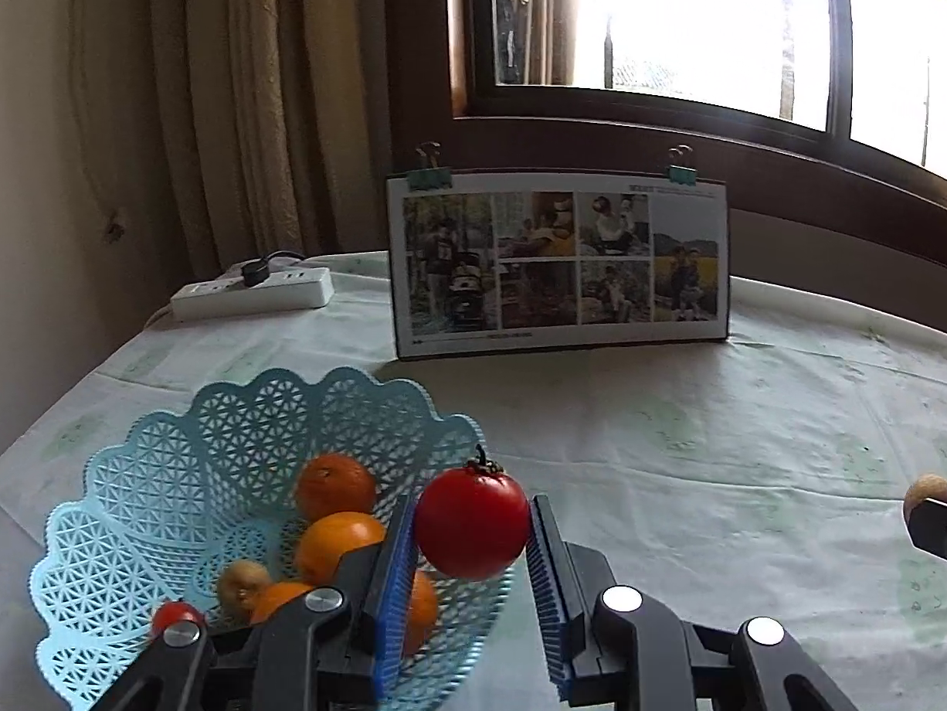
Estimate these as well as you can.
1. To bring the white power strip horizontally closer to the red tomato @ (472,524), is moving it leftward in the image the wrong way?
yes
2. Should the camera swing left or right to bring the white power strip toward the centre of the view?
left
3. For someone standing in front of the camera and facing it, is the light blue lattice basket @ (165,474) to their right or left?
right
4. Does a tool sliding straight from the red tomato @ (472,524) to the small brown fruit @ (242,578) move toward the image's left edge?
yes
5. If someone wrongly assumed the red tomato @ (472,524) and the white power strip were equally far from the camera, would they underestimate or overestimate how big the red tomato @ (472,524) is compared with the white power strip?
overestimate
